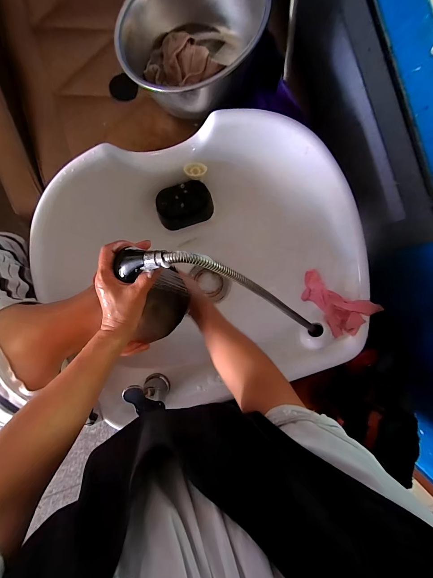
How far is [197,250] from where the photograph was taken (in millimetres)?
648

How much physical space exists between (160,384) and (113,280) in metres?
0.257

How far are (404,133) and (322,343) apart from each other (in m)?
0.382

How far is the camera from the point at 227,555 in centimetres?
16.6

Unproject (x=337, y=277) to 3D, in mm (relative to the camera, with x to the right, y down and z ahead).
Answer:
(243, -24, 505)

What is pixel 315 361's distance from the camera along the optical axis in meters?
0.513

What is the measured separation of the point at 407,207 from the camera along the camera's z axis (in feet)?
1.446

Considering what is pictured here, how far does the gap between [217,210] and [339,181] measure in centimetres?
27.1

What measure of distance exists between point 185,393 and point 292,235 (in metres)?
0.402

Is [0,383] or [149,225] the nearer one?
[0,383]

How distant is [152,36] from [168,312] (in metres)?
0.554

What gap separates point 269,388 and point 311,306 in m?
0.252

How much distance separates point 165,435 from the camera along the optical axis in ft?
0.894

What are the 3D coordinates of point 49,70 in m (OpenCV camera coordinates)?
(-0.364, -0.478, 0.549)

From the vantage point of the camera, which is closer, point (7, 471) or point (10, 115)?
point (7, 471)

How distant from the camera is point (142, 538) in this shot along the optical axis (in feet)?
0.626

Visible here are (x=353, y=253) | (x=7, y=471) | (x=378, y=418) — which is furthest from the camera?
(x=378, y=418)

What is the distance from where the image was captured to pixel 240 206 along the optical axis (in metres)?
0.589

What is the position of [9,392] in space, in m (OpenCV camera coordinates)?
(-0.295, 0.148, 0.357)

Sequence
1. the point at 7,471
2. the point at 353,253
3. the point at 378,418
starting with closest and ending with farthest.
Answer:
the point at 7,471, the point at 353,253, the point at 378,418

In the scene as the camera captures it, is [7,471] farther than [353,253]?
No

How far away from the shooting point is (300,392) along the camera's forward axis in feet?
2.214

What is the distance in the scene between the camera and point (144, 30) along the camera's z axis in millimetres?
489
